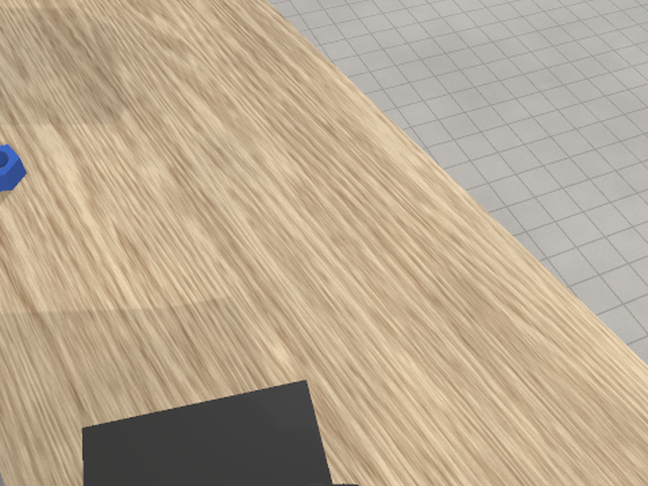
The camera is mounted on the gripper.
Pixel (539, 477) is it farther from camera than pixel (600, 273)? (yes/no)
No

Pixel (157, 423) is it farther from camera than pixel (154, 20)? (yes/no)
No

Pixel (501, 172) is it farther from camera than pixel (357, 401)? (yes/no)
Yes

